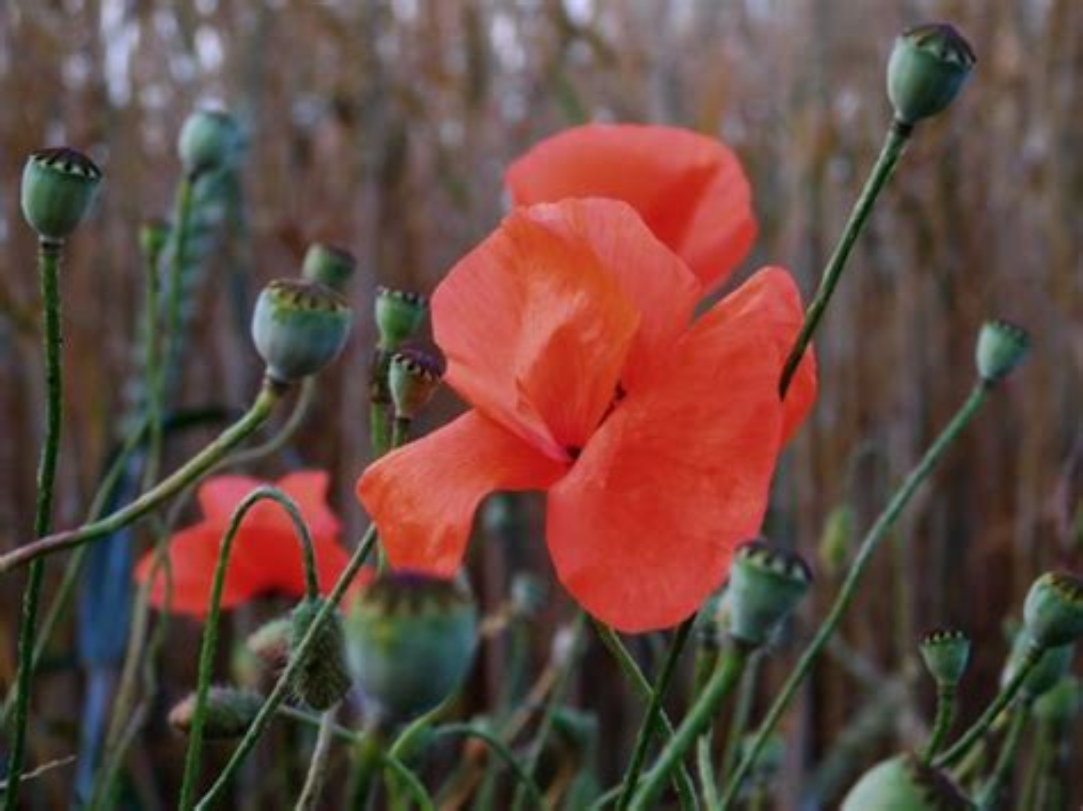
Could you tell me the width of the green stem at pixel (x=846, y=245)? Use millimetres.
2 mm

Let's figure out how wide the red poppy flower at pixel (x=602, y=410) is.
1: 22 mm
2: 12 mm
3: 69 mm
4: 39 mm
3: 69 mm

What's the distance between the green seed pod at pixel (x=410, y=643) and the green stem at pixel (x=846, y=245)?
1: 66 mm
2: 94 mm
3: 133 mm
2: 94 mm

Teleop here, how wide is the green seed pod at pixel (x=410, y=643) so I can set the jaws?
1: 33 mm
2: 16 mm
2: 16 mm

